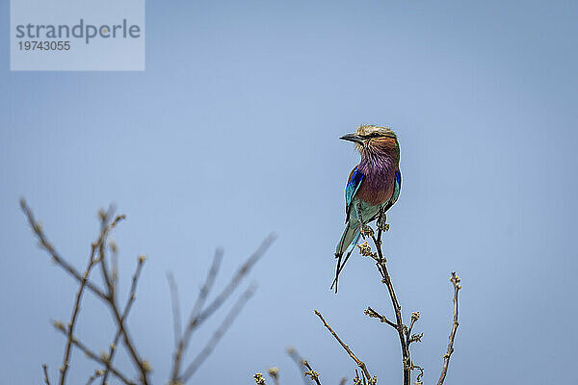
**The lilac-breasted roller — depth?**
1.59 m

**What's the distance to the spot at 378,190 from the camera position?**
1.59 m

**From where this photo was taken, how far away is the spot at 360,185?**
1.60 m

